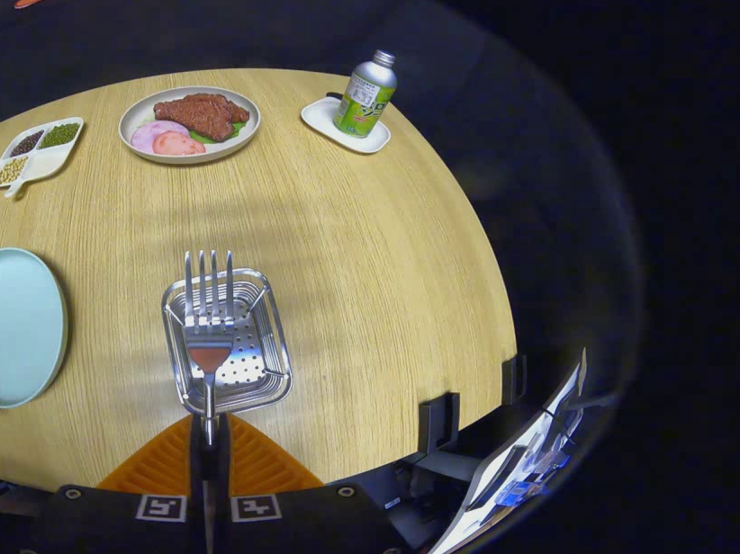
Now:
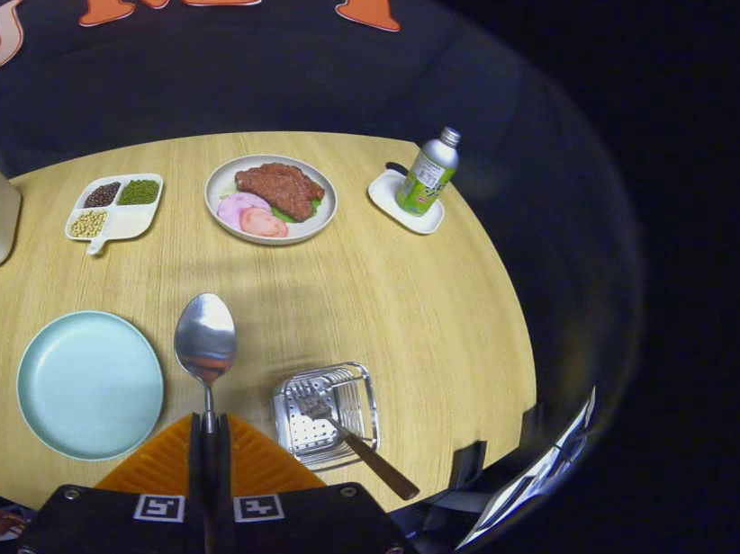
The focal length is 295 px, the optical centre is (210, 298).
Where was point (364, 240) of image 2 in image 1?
[292, 157]
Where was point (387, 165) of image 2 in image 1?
[327, 94]
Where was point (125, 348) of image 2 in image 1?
[32, 280]
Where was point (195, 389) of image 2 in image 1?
[103, 319]
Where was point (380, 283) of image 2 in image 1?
[310, 198]
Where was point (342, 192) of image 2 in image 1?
[271, 114]
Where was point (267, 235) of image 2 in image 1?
[181, 154]
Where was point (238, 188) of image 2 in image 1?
[156, 117]
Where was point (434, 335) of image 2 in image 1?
[380, 255]
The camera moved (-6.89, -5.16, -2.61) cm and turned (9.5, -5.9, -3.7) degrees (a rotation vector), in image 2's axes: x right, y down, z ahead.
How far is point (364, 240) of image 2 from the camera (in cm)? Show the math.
Match in image 1: (292, 157)
Lens distortion: too large to triangulate
Estimated depth ~ 38.8 cm
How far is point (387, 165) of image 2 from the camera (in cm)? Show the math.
Match in image 1: (327, 94)
Lens distortion: too large to triangulate
Estimated depth ~ 46.5 cm
